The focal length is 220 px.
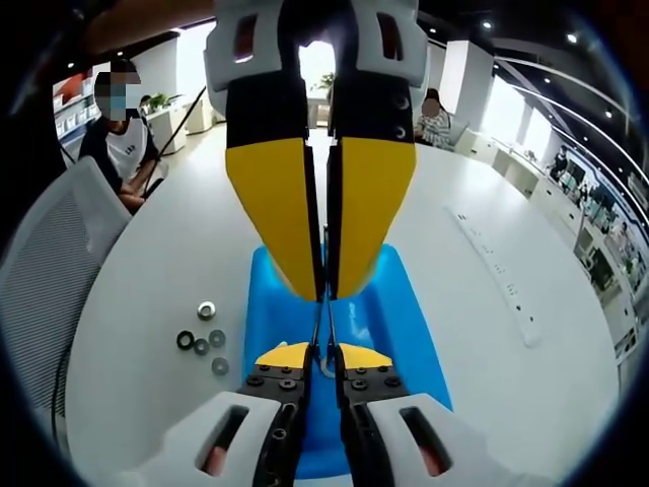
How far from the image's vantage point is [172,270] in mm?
201

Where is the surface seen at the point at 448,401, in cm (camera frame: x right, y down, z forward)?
(7.5, 9.4, 9.0)

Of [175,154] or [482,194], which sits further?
[175,154]

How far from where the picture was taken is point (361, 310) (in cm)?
19.3

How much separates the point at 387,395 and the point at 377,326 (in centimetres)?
12.4

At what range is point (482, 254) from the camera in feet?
0.895

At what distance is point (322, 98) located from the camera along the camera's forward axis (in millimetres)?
1771

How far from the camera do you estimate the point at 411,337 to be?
14.1cm

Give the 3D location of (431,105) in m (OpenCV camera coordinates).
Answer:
(0.992, -1.344, 1.505)

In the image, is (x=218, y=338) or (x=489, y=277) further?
(x=489, y=277)

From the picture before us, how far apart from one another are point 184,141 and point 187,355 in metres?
3.810

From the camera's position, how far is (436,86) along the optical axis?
2848mm

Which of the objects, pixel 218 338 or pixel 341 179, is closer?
pixel 341 179

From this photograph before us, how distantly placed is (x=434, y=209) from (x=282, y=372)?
0.367 metres

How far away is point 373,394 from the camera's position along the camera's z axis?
0.062m

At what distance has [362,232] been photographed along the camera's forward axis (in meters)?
0.058

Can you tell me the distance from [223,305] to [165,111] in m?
3.508
